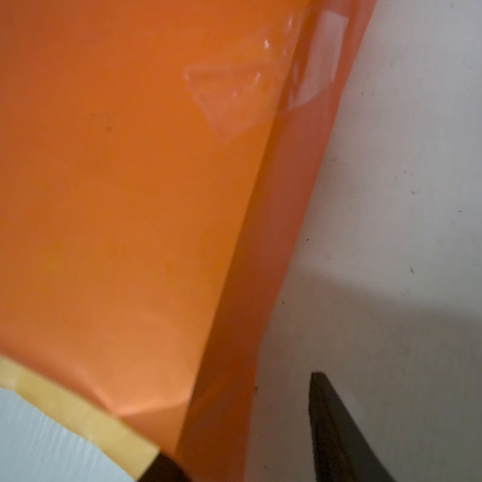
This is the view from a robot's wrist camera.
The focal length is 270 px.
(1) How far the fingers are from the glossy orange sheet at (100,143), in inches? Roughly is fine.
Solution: Around 3in, I'd say.
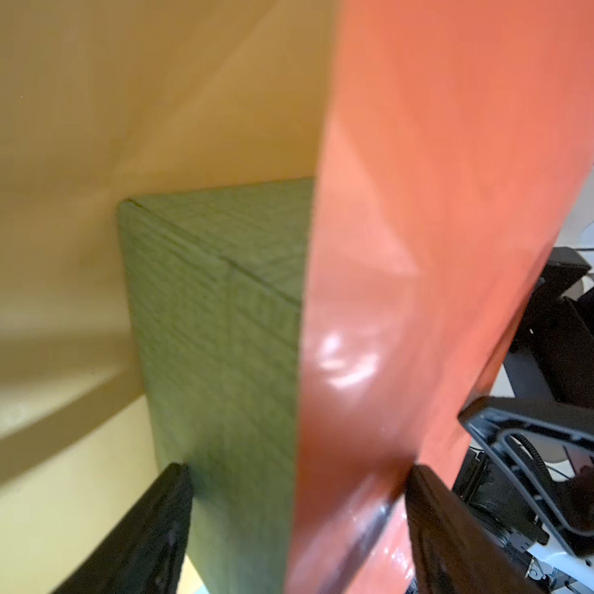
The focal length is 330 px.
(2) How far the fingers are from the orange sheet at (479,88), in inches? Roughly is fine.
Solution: Around 4in, I'd say.
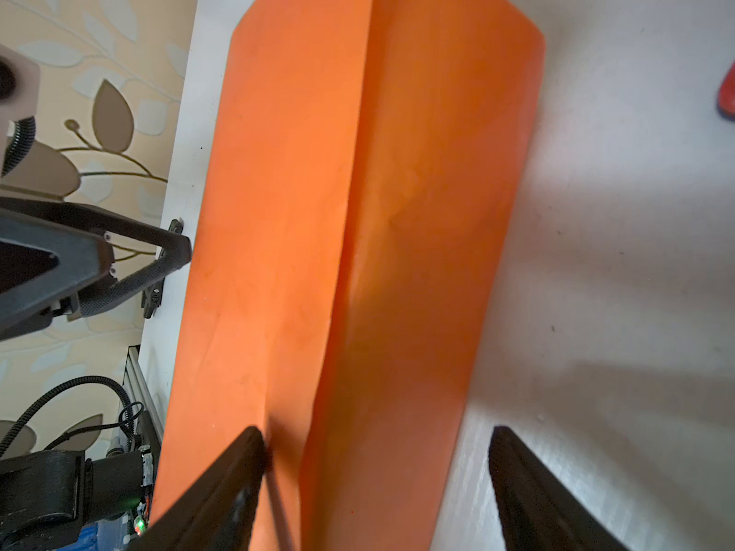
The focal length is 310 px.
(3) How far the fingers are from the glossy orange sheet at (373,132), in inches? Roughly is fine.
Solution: Around 3in, I'd say.
